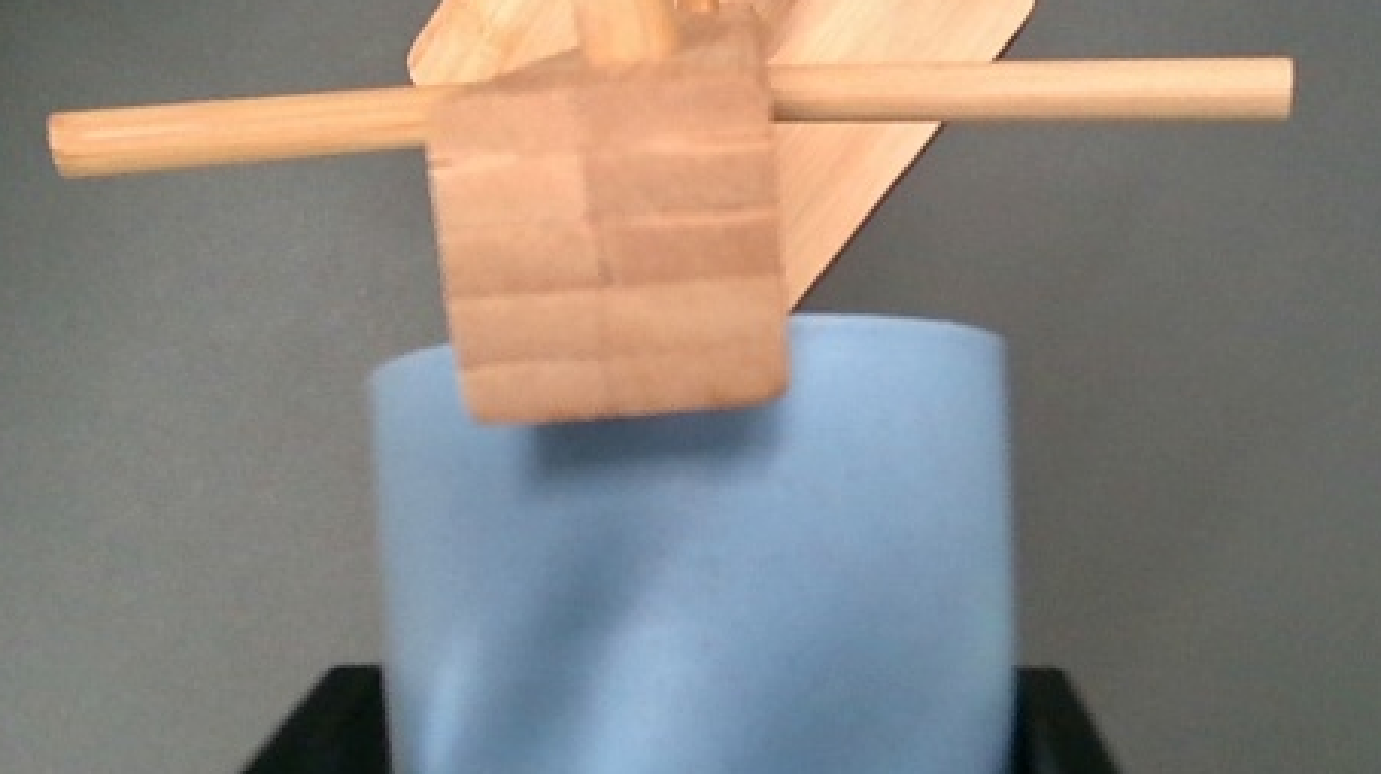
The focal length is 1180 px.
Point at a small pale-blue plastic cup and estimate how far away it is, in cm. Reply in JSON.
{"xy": [699, 651], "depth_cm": 11.2}
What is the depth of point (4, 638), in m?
0.479
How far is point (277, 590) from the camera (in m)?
0.474
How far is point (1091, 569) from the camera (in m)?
0.474
